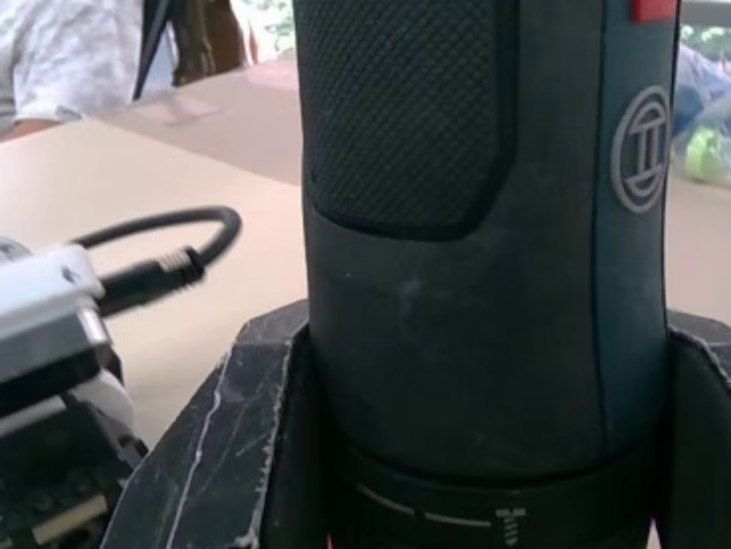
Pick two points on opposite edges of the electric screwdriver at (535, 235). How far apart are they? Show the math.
Actual size ≈ 3.4 cm
Edge pixels: (306, 235), (662, 235)
Size in the image = 662 − 306 = 356 px
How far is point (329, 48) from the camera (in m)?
0.068
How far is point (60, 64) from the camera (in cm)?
104.4
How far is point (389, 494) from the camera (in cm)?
7.7
